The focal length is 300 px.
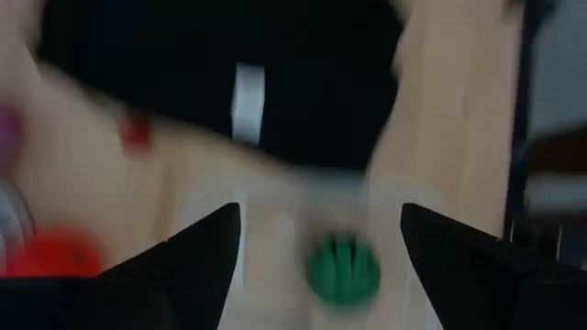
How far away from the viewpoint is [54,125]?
247 mm

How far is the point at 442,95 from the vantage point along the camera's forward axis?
30.2 centimetres

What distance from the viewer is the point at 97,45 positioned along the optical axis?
241 mm

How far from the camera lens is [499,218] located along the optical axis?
307 millimetres

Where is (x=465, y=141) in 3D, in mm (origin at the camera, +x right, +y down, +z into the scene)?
(175, -27, 304)

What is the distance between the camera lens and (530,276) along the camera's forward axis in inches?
2.24

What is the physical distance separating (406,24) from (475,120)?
0.400ft

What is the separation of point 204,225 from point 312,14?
0.777 feet

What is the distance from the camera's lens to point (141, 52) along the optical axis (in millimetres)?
247

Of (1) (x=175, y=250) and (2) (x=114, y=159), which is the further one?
(2) (x=114, y=159)

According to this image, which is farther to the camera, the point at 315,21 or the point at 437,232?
the point at 315,21

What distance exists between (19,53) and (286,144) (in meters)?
0.234

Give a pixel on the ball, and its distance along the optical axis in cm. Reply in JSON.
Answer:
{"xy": [342, 269], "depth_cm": 21.9}

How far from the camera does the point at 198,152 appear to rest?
26.4cm

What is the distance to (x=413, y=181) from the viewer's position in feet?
0.964

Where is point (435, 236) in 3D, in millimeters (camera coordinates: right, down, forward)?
(40, 20, 85)

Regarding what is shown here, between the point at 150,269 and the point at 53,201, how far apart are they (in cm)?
25.3
